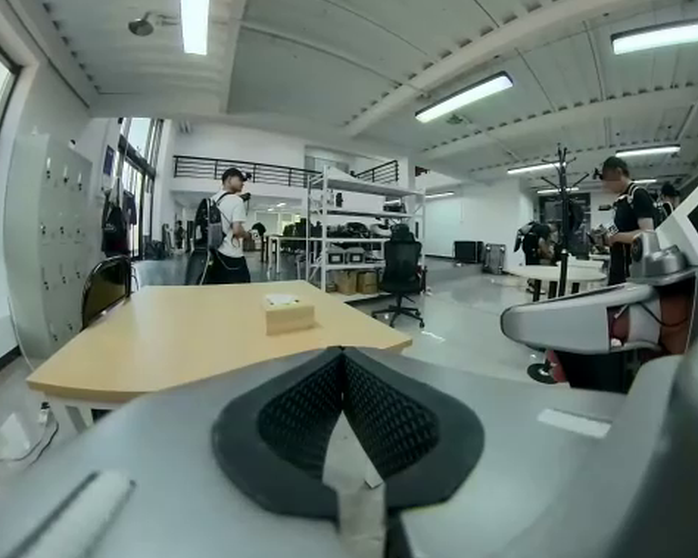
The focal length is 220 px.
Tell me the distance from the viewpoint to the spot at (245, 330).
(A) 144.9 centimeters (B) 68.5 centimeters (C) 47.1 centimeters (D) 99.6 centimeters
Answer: B
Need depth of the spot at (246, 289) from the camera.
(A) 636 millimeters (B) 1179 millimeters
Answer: B
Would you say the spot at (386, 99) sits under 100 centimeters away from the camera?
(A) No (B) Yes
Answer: A
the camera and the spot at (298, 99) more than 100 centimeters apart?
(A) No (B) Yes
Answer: B
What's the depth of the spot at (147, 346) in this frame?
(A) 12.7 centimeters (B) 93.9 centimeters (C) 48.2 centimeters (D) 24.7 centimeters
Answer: C
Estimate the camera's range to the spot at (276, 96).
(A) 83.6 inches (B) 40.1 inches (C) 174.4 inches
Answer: A
